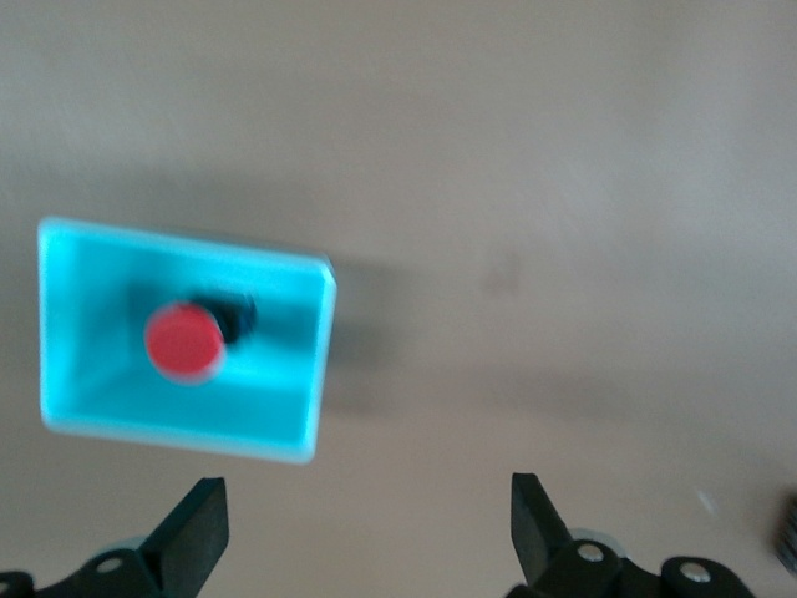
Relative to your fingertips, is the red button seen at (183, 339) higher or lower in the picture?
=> The red button seen at (183, 339) is higher in the picture.
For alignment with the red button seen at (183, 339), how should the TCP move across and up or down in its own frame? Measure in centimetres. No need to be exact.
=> Move the gripper 10 centimetres to the left and 4 centimetres up.
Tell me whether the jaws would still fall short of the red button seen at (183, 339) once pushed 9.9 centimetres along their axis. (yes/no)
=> no
